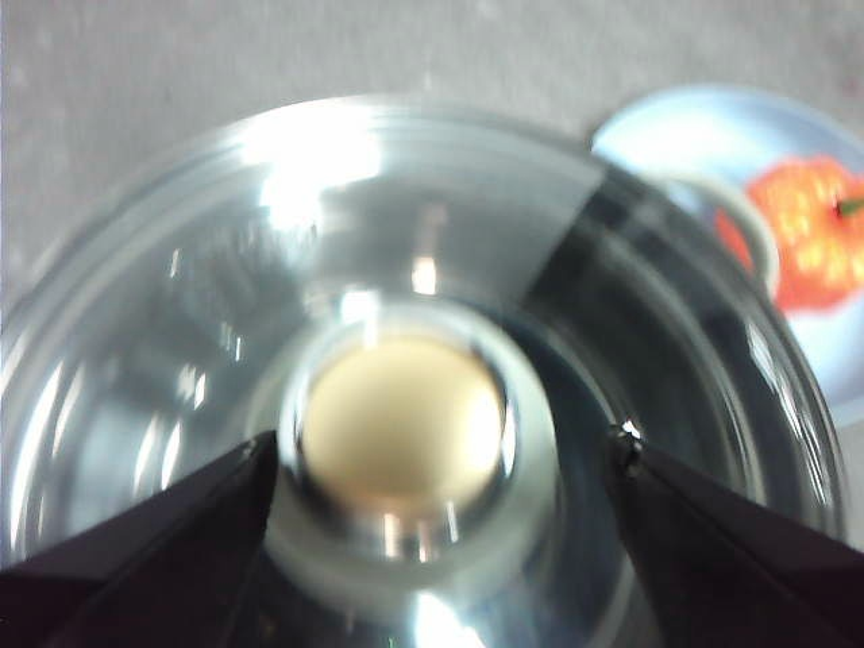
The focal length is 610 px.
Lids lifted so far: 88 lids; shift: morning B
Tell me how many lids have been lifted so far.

88 lids

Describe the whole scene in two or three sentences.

A shiny round lid with a beige-topped knob fills most of the view, with dark gripper fingers on either side of the knob. At the upper right, a pale blue plate holds a bright orange-red, ribbed vegetable with a green stem. Everything sits on a grey surface, and the picture is somewhat blurry.

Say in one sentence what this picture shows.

A gripper is reaching down over the knob of a shiny round lid, with a plate holding an orange-red, pumpkin-like vegetable beside it.

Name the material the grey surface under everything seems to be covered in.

Felt or a similar fabric

What distance lies between the knob at (404, 421) and the tips of the gripper? A rough figure will do. Write numbers in words.

Two centimetres.

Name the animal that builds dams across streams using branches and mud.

The beaver builds dams across streams.

